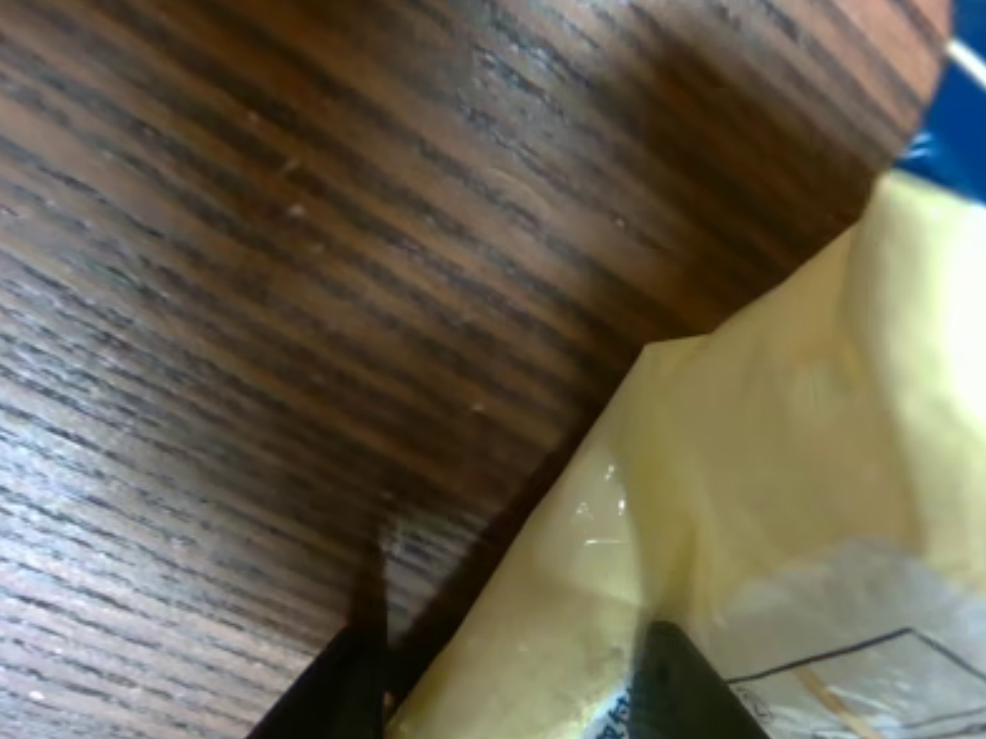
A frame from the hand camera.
Operator: quick check: the packet left or right of the tool tip
Robot: Right.
Operator: Vertical offset of the packet w.r.t. gripper axis, tool frame.
Robot: Nudge it 2.7 centimetres up.
Operator: What's the depth of the packet in this frame?
Robot: 8.1 centimetres from the camera.
